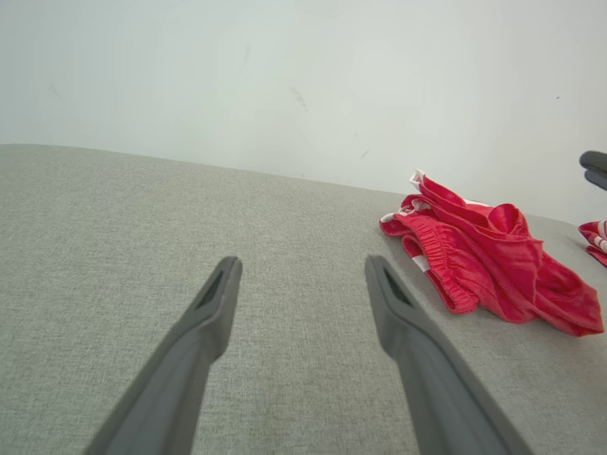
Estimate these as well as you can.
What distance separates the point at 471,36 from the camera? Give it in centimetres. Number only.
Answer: 54.8
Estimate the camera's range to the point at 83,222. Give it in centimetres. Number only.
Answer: 25.0
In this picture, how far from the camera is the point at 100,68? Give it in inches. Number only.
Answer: 19.5
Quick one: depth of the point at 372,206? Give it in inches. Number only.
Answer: 15.3
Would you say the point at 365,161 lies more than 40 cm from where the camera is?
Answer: yes
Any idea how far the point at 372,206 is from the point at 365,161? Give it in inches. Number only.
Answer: 11.6
